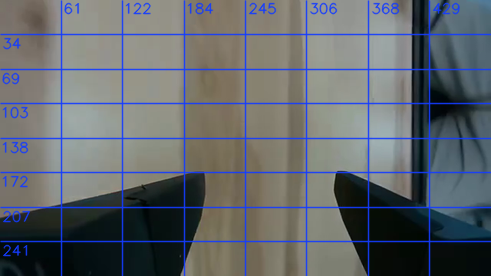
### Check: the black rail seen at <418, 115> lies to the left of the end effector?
No

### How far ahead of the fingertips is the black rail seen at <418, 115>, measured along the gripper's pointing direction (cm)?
15.7 centimeters

